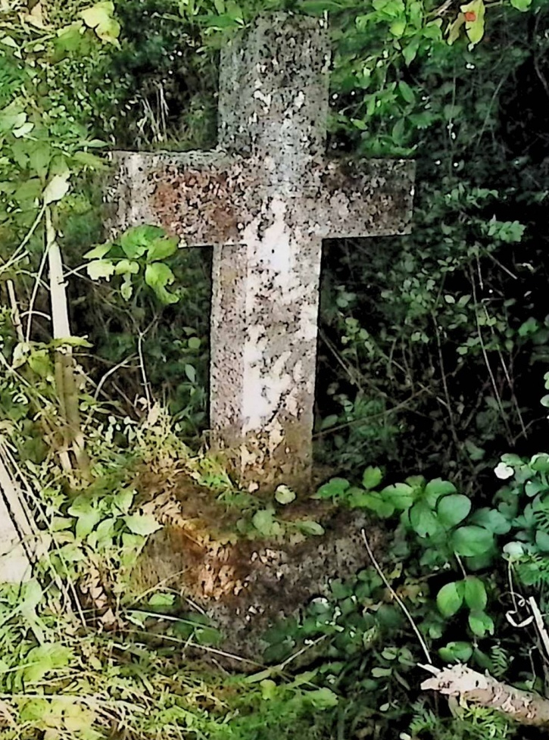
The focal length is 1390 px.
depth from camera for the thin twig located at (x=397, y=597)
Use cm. approx. 229.6 cm
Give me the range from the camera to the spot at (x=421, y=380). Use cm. approx. 282.9 cm
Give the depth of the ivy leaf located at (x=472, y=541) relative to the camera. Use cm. approx. 208.3 cm
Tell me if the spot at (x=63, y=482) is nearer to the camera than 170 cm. no
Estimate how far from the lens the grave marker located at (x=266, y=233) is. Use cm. approx. 227.1 cm
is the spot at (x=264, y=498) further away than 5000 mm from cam no
